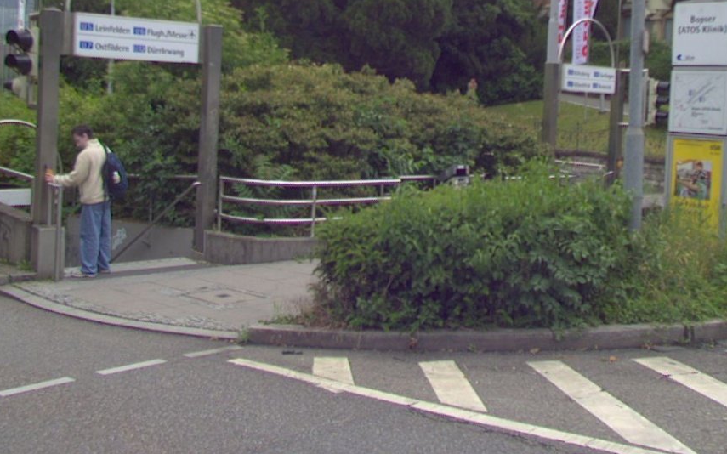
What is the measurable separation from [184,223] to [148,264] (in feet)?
3.40

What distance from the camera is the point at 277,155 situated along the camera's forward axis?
11698 mm

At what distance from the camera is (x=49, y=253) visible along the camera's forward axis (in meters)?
9.76

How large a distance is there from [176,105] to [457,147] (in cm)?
458

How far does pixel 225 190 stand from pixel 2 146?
7917mm

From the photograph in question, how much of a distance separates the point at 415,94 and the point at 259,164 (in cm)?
400

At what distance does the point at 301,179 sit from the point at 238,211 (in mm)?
945

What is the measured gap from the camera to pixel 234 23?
13.6m

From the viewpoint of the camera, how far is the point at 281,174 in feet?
38.1

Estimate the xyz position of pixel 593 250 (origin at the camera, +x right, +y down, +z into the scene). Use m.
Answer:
(1.73, 0.16, 6.45)

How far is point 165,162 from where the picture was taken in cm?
1225

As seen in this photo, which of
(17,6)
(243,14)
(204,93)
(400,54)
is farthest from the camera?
(17,6)

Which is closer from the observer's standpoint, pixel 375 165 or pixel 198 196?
pixel 198 196

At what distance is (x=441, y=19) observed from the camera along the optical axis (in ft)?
117

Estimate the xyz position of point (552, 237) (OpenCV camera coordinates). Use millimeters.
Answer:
(1450, 71, 6582)

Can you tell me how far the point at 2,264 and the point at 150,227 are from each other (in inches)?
88.8

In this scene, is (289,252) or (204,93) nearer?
(289,252)

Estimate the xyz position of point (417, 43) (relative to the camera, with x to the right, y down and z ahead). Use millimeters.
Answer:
(2308, -7687, 36085)

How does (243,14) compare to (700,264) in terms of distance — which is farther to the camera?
(243,14)

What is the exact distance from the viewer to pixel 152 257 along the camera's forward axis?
496 inches

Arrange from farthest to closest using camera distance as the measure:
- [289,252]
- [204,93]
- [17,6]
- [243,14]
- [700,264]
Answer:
1. [17,6]
2. [243,14]
3. [204,93]
4. [289,252]
5. [700,264]

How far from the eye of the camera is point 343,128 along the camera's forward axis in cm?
1209

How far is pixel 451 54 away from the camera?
41126mm
